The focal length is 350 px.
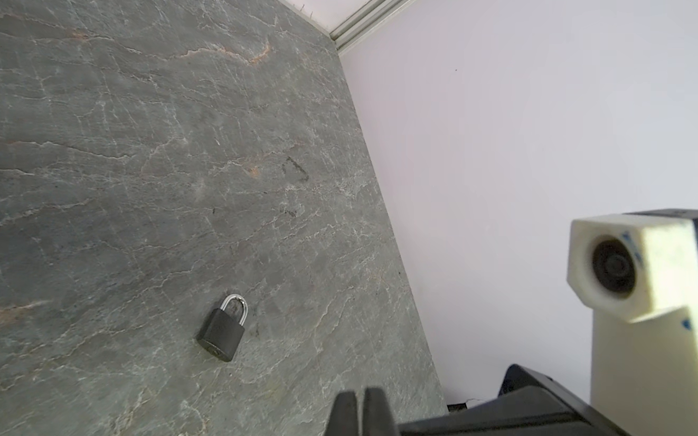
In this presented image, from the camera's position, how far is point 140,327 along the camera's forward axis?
257mm

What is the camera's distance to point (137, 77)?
1.048 ft

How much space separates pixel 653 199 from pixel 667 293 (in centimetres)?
52.0

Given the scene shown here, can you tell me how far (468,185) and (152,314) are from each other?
1.679 feet

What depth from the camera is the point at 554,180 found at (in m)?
0.56

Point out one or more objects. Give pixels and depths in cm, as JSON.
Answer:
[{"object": "table", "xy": [3, 118], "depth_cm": 23.1}]

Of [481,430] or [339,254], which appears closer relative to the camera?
[481,430]

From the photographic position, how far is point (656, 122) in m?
0.50

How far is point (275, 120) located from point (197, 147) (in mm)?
139

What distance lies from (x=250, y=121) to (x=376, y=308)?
0.29 m

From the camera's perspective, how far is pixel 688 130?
18.87 inches

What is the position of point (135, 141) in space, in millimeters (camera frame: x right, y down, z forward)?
(-179, -61, 299)

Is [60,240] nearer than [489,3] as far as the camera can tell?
Yes

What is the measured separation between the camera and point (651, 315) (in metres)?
0.11

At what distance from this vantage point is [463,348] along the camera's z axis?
24.20 inches

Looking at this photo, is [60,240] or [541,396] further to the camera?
[60,240]

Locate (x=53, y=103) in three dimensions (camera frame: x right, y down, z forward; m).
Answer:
(-0.213, -0.077, 0.257)

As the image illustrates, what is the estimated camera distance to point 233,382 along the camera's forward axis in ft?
0.99
